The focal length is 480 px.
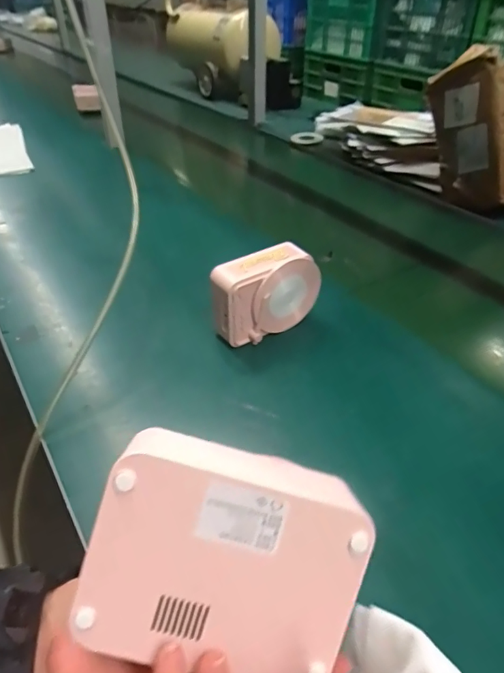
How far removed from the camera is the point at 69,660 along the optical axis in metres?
0.251

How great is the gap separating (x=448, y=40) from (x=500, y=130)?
1.047 metres

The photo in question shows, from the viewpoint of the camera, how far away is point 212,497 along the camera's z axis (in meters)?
0.221

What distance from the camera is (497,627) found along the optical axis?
1.170 feet

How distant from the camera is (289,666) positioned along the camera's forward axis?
229 mm

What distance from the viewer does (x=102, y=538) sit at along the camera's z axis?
0.710 feet

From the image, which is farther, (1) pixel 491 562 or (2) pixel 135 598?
(1) pixel 491 562

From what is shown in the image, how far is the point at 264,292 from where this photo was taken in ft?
1.833

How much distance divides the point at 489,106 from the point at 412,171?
211 mm

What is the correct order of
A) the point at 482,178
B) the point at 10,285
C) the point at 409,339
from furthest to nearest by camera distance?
1. the point at 482,178
2. the point at 10,285
3. the point at 409,339

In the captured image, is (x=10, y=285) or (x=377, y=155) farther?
(x=377, y=155)

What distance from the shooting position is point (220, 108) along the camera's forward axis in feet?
5.150

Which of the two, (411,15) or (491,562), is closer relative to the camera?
(491,562)

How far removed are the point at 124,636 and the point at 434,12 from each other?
2000mm

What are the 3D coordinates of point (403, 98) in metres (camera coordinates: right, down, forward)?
(0.585, -0.915, 1.838)

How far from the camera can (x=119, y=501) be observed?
21.6 centimetres

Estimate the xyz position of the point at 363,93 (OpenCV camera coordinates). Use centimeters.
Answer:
(46.8, -102.0, 200.6)

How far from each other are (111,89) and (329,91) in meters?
1.310

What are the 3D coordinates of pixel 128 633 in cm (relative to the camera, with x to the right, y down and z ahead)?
(-5.8, 13.9, 22.4)

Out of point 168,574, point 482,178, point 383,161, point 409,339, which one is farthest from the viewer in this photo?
point 383,161

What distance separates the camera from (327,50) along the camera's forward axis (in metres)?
2.057

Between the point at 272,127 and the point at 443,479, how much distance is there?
120.9 centimetres

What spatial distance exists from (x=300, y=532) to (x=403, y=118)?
1.165 m
